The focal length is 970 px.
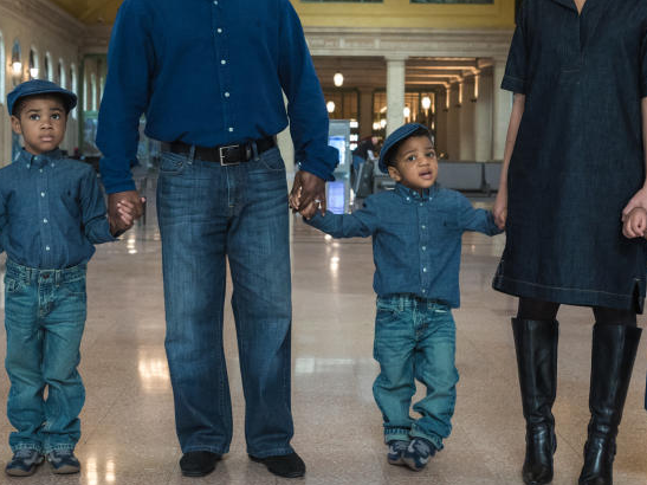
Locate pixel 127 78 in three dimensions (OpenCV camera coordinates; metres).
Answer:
(-0.66, -0.55, 3.22)

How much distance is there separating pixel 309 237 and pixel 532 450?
10141 mm

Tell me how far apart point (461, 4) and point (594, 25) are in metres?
35.3

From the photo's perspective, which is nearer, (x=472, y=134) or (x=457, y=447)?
(x=457, y=447)

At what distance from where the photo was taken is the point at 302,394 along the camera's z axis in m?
4.44

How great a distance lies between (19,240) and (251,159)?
84cm

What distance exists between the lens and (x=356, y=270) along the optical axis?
9.47 metres

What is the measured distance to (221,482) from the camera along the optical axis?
3.23m

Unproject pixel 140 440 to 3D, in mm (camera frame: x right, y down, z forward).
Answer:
(-691, 745, 3660)

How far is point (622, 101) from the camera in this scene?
3.09m

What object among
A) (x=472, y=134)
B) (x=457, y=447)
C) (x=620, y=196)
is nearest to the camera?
(x=620, y=196)

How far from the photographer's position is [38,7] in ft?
101

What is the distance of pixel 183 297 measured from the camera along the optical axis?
10.9 ft

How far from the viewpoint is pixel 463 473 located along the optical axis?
3.37 meters

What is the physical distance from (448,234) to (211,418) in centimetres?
107

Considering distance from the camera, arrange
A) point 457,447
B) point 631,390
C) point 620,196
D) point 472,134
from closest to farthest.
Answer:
point 620,196 < point 457,447 < point 631,390 < point 472,134

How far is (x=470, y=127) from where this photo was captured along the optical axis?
44.3m

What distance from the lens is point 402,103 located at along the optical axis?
36253 millimetres

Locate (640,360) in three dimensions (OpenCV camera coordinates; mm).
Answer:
(1693, 627, 5348)

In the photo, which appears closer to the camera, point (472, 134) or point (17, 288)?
point (17, 288)

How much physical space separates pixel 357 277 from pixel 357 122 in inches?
1702

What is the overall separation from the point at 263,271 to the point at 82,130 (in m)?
36.2

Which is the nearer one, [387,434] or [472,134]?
[387,434]
